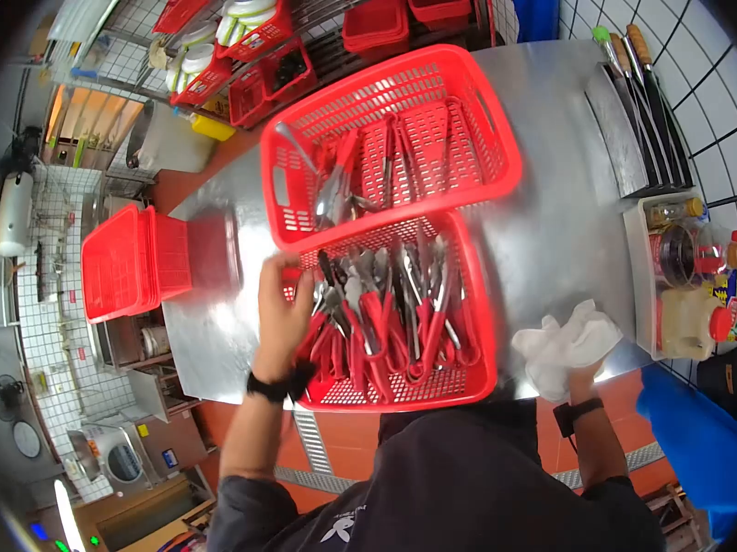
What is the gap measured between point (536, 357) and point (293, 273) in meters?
0.541

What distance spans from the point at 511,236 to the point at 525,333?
0.189 metres

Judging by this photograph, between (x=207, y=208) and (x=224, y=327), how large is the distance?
17.27 inches

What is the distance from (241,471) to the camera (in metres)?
0.302

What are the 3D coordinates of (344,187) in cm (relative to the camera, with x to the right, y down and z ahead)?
(-5.0, -18.3, 56.2)

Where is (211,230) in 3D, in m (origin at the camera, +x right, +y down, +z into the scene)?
(-0.555, -0.165, 0.881)

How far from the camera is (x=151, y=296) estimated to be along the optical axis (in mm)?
729

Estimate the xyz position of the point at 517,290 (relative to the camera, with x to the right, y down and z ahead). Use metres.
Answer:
(0.288, 0.026, 0.494)

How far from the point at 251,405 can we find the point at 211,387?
79.9 centimetres

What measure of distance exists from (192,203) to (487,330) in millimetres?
1081

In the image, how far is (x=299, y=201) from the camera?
1.997ft

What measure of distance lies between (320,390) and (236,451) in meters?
0.279

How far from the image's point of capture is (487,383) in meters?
0.412

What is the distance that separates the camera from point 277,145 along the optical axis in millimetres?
552

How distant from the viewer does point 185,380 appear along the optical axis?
100.0 centimetres

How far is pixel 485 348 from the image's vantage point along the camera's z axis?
0.417 m

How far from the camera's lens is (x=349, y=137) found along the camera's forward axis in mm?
582

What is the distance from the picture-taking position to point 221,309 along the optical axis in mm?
852
